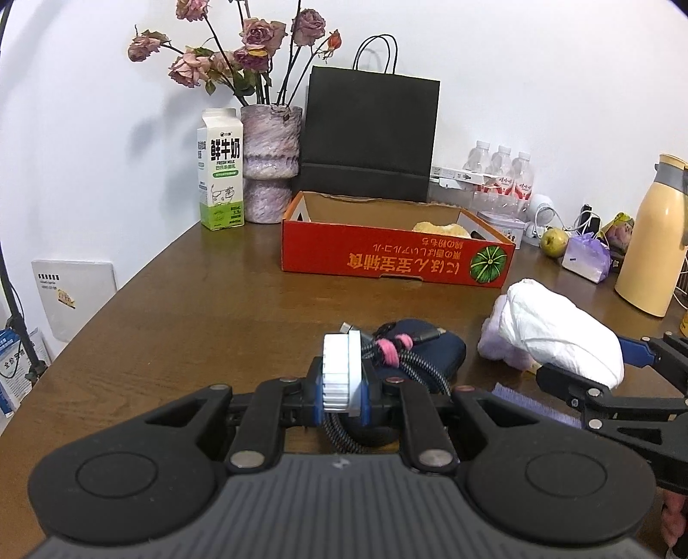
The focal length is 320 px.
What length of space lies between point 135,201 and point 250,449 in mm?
842

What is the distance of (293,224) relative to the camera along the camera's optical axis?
38.6 centimetres

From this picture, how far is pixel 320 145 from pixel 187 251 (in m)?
0.309

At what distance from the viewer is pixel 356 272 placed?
0.418 meters

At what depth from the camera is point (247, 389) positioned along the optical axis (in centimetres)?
22.5

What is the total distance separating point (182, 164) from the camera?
654 mm

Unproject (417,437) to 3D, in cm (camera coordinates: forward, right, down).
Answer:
(6.7, 1.8, 3.5)

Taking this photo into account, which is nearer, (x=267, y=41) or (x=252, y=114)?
(x=267, y=41)

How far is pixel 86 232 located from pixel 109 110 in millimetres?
354

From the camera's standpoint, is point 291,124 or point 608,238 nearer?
point 291,124

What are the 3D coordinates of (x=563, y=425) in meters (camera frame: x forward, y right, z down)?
(0.062, 0.057, 0.036)

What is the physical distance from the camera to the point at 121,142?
60.9cm

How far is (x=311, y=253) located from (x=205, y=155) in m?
0.298

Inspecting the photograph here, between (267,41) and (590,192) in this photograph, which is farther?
(590,192)

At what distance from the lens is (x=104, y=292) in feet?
2.546

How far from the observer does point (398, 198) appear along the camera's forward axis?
1.978 ft

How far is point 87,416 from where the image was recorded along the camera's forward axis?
0.167 metres

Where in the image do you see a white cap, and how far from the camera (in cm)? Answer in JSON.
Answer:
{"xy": [342, 373], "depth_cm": 12.3}
